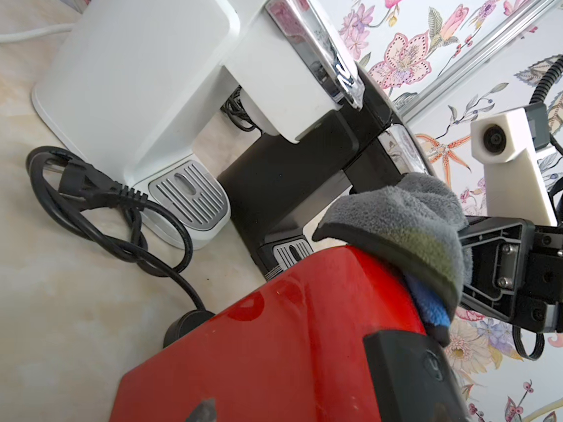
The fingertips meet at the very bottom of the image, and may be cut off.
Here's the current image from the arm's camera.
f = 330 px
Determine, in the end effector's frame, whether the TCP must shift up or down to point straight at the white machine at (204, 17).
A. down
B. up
B
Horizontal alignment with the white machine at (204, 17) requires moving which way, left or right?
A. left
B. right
A
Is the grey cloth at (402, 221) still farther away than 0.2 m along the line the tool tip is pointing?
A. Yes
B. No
B
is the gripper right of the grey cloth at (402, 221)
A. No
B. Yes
A
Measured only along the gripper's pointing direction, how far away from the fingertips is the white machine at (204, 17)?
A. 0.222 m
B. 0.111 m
A
